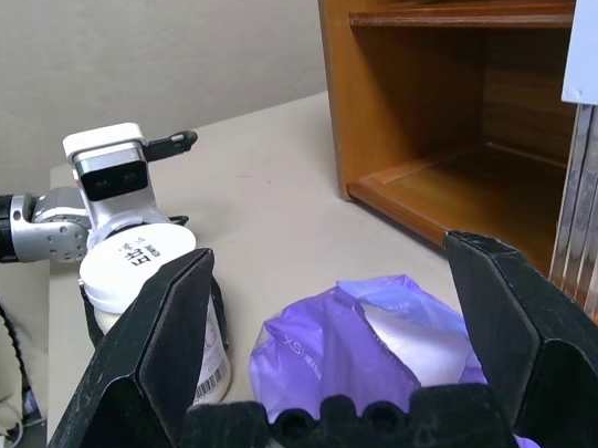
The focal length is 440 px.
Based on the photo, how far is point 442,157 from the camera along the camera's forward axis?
40.9 centimetres

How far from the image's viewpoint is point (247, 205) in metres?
0.403

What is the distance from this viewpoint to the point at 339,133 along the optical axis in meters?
0.355

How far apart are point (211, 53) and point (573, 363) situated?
2.983 ft

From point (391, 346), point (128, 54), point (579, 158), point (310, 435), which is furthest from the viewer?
point (128, 54)

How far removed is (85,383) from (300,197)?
1.161 feet

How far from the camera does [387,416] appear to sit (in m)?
0.063

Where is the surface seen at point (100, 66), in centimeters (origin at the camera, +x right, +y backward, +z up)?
(-37.7, -79.5, 29.8)

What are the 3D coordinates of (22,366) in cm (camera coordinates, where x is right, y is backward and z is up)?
(-67.9, -101.7, -35.1)

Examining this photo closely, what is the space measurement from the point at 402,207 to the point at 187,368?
0.853ft

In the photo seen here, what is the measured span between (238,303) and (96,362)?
0.206 m

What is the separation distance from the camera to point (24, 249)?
1.052ft

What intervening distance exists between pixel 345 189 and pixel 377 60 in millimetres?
107

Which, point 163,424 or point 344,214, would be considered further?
point 344,214

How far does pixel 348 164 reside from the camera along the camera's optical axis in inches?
14.49

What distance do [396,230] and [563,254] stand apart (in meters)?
0.140

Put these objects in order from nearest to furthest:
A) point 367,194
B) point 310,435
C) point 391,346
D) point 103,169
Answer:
point 310,435 → point 391,346 → point 103,169 → point 367,194

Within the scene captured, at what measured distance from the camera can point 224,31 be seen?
86.3 centimetres

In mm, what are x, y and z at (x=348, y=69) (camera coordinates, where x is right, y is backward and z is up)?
(38, -335, 119)

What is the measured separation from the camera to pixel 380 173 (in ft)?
1.264

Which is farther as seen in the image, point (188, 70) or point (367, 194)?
point (188, 70)

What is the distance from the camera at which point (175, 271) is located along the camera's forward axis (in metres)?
0.092
